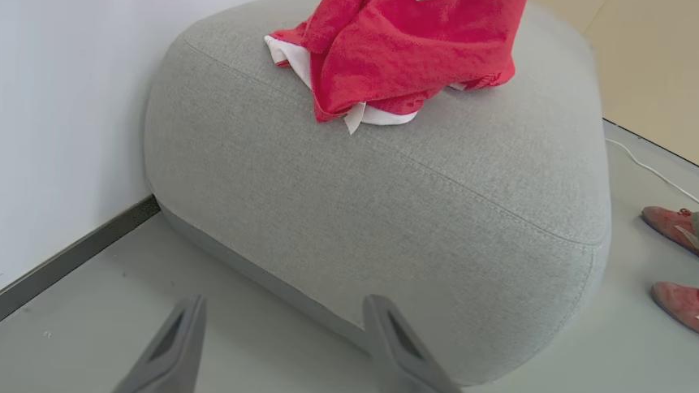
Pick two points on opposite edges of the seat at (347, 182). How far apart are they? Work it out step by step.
True span ≈ 55.6 cm
Opposite edges: (143, 164), (611, 206)
Span in the image = √((611 - 143)² + (206 - 164)²) = 470 px
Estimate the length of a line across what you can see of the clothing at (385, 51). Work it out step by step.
True span ≈ 23.9 cm
Opposite edges: (269, 51), (512, 51)
Span in the image = 512 - 269 = 243 px
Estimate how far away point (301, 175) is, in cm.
42.6
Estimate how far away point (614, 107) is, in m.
1.613
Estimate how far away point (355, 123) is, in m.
0.387
